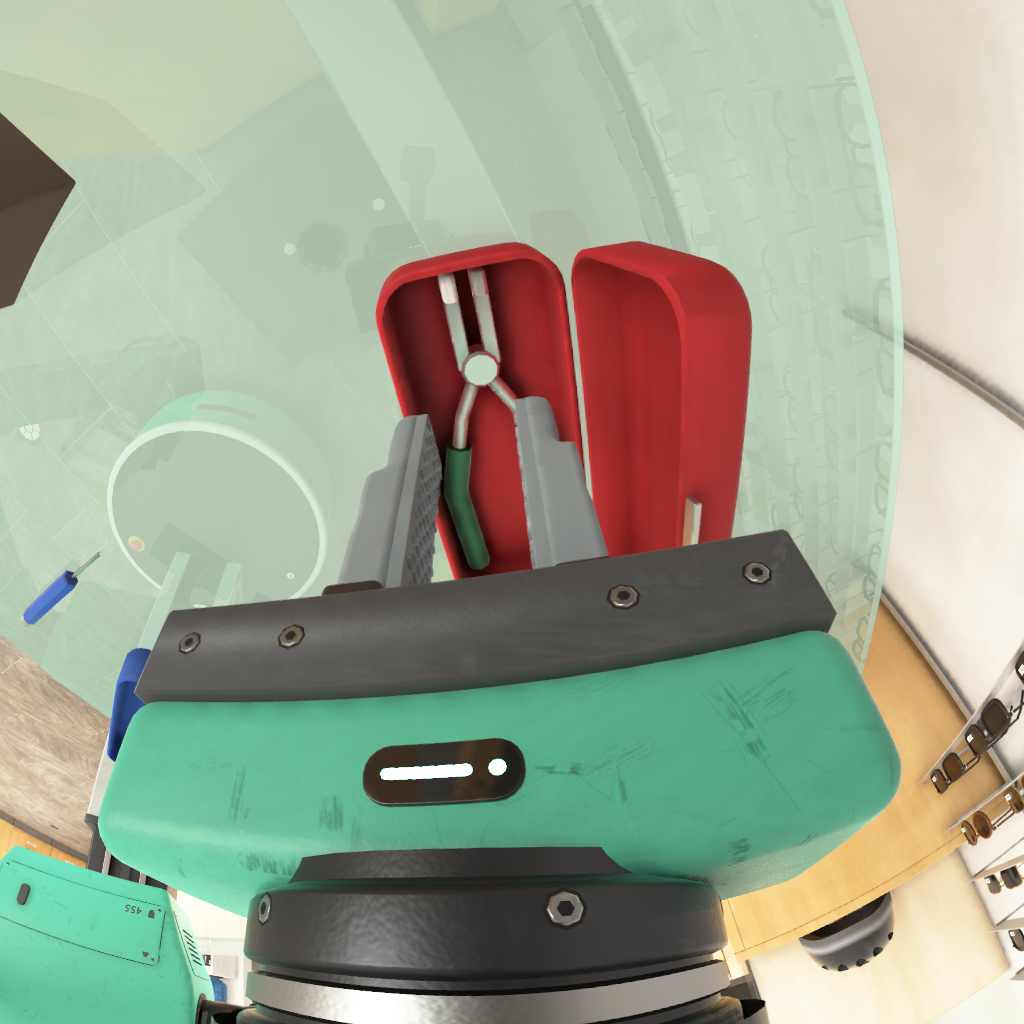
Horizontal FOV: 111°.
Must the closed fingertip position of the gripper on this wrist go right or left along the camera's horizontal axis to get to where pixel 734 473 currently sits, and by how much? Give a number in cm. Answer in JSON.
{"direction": "right", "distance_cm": 8.3}

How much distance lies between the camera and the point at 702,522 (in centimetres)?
16.6

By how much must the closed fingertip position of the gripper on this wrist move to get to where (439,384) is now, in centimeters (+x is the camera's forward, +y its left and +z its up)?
(6.1, 2.0, 3.1)

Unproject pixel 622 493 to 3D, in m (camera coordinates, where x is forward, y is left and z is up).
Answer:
(0.240, -0.051, 0.009)

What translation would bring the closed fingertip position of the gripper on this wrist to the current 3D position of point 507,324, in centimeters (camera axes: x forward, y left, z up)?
(4.9, -0.9, 5.4)

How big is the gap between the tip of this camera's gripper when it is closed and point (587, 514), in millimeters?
66

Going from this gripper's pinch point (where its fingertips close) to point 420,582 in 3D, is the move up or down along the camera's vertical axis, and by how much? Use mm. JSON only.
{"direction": "down", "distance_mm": 40}

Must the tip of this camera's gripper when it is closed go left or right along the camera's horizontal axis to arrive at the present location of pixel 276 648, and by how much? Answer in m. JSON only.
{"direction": "left", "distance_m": 0.025}

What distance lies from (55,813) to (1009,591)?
5.465 meters

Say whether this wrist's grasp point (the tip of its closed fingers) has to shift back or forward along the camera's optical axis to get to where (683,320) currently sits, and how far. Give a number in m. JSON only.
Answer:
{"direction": "back", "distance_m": 0.040}

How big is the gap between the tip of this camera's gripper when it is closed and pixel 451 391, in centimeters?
7.2

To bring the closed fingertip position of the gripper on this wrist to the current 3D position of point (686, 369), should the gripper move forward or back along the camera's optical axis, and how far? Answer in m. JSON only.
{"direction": "back", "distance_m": 0.032}

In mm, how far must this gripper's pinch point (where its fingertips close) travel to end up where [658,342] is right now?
77

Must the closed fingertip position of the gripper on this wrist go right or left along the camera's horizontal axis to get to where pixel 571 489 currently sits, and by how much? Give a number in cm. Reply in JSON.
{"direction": "right", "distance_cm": 2.4}

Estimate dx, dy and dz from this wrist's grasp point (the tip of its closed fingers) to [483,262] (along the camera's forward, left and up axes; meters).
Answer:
(0.007, -0.001, 0.063)

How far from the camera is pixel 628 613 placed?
0.231 ft

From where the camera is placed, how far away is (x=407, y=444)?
14.2 cm

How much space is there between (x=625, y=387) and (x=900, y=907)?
132.6 cm

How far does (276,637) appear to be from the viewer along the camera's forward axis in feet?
0.247

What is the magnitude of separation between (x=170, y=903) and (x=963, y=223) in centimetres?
117.6
